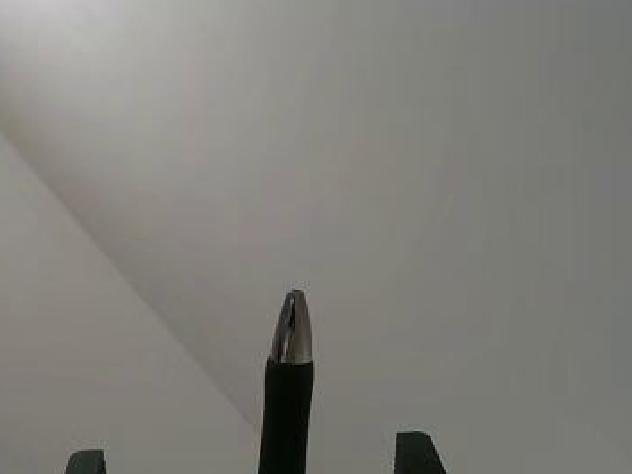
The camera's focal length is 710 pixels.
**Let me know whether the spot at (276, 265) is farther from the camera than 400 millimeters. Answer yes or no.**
yes

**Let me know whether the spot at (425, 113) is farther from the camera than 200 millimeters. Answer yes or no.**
yes

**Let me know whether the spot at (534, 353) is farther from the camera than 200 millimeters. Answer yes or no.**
yes

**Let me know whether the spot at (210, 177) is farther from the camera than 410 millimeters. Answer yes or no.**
yes

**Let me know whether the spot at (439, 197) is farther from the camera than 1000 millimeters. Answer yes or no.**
no

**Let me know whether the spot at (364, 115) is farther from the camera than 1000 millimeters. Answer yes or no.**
no

